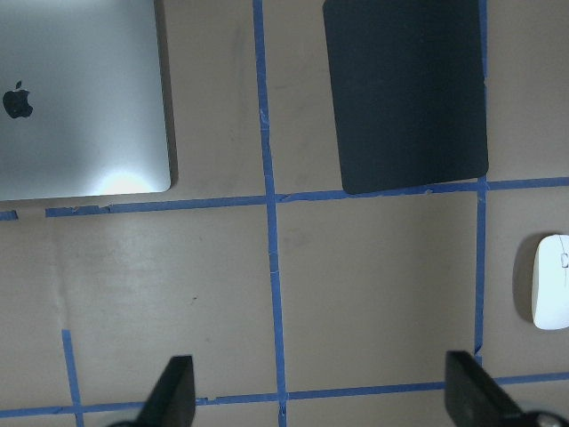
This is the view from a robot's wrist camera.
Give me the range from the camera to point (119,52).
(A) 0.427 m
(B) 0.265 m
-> A
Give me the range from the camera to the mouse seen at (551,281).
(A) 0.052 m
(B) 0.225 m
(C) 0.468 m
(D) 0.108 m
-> C
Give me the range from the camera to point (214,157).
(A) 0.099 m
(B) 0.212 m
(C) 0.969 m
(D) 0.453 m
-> D
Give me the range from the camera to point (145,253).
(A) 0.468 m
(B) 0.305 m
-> A
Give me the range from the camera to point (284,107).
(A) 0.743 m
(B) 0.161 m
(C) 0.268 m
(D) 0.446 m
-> D
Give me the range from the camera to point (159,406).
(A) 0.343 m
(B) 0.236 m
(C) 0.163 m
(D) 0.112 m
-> D
